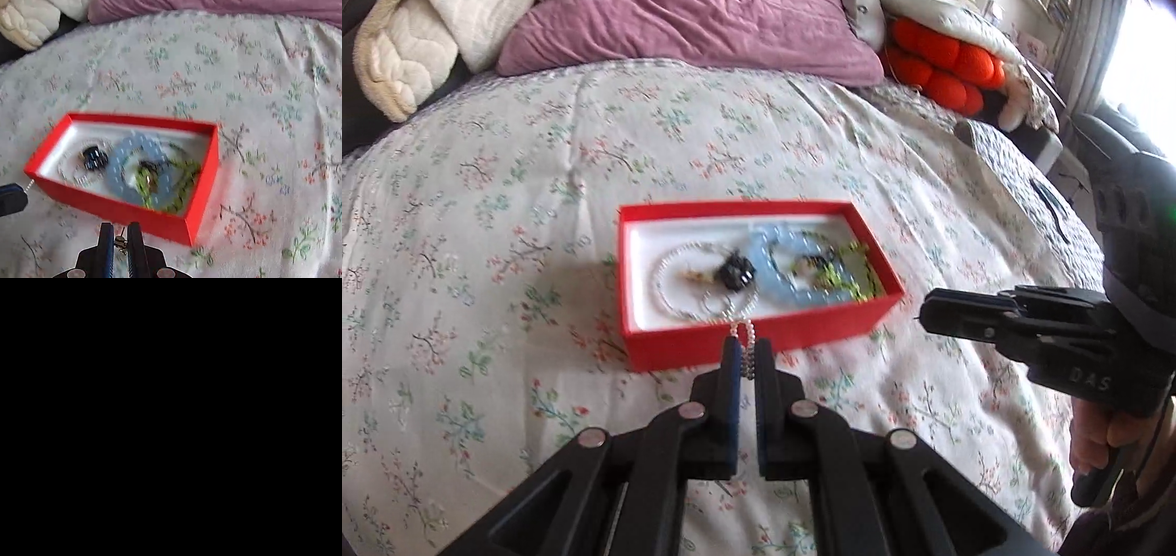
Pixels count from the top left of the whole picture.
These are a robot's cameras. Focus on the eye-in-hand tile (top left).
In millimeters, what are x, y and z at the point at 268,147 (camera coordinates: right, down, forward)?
(106, 6, 236)

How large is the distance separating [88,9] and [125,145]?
0.637 meters

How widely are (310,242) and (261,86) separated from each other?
0.679ft

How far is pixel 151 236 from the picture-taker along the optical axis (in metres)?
0.196

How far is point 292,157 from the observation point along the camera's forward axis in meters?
0.222

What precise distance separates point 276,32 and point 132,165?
34.0 centimetres

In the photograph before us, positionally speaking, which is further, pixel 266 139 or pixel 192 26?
pixel 192 26

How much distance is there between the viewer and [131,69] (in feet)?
1.218

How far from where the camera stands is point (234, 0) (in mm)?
474

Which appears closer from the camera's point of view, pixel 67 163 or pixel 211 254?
pixel 211 254

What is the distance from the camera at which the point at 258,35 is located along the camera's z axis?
35.0cm

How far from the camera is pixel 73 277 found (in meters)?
0.065

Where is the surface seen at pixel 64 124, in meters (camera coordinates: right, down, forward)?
(-0.126, -0.020, 0.259)

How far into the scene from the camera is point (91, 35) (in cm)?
50.0

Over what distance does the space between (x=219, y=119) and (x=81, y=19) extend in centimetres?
66.8

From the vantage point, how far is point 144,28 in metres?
0.442
